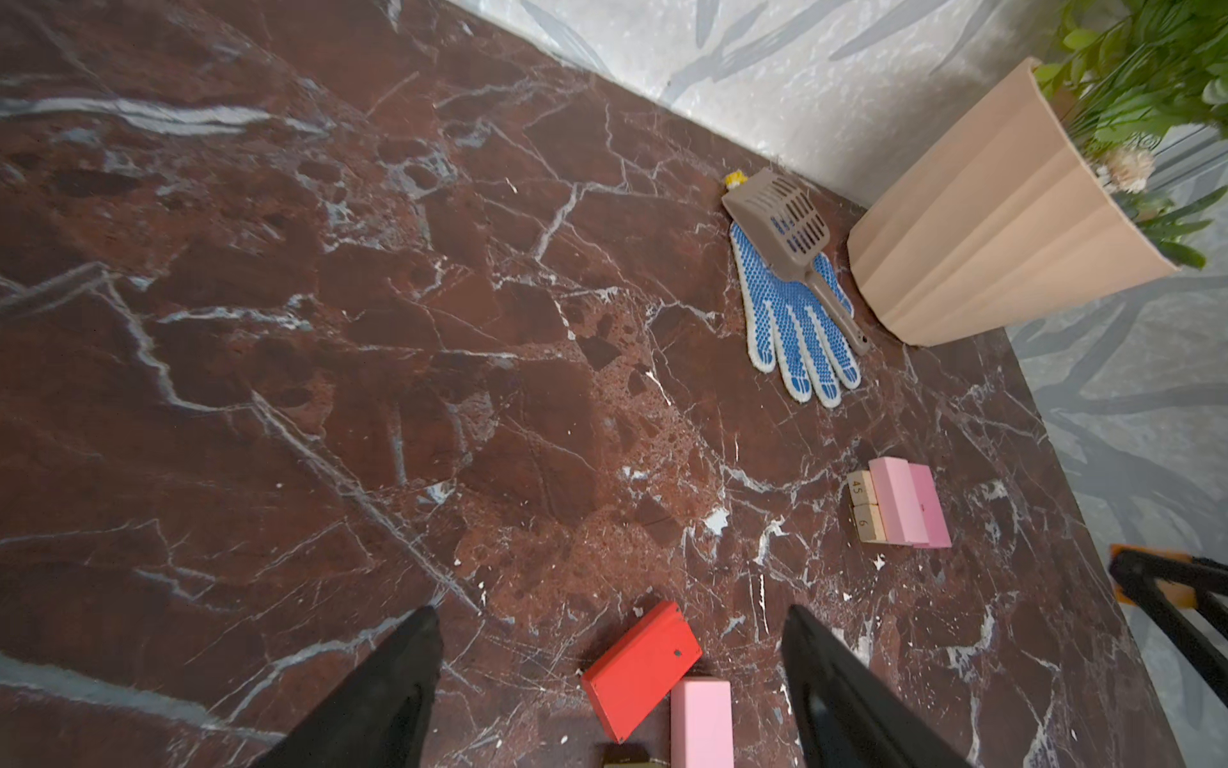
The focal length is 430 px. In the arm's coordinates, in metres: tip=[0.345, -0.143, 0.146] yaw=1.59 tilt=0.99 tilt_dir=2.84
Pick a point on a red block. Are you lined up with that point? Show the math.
Red block: at (641, 667)
Spot straight below the gripper: (481, 619)
Gap right in the picture ≈ 0.079 m
Gap up in the picture ≈ -0.022 m
Picture right, in the arm's axes = (cos(yaw), sin(yaw)) = (cos(1.59), sin(1.59)) = (-0.019, 1.000)
Picture up, in the arm's axes = (-sin(yaw), cos(yaw)) = (-1.000, -0.019)
Move = gap right * picture right + gap up * picture up = 0.079 * (-0.019, 1.000) + (-0.022) * (-1.000, -0.019) = (0.020, 0.079) m
Goal = tip + move = (0.345, -0.143) + (0.020, 0.079) = (0.365, -0.064) m
Distance to move = sqrt(0.020^2 + 0.079^2) = 0.081 m
Lined up (within 0.02 m)? 0.081 >= 0.02, so no
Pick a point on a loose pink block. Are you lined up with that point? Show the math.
Loose pink block: at (701, 722)
Spot straight below the gripper: (481, 619)
Gap right in the picture ≈ 0.112 m
Gap up in the picture ≈ -0.045 m
Picture right, in the arm's axes = (cos(yaw), sin(yaw)) = (cos(1.59), sin(1.59)) = (-0.019, 1.000)
Picture up, in the arm's axes = (-sin(yaw), cos(yaw)) = (-1.000, -0.019)
Move = gap right * picture right + gap up * picture up = 0.112 * (-0.019, 1.000) + (-0.045) * (-1.000, -0.019) = (0.043, 0.113) m
Goal = tip + move = (0.345, -0.143) + (0.043, 0.113) = (0.388, -0.030) m
Distance to move = sqrt(0.043^2 + 0.113^2) = 0.121 m
Lined up (within 0.02 m)? 0.121 >= 0.02, so no
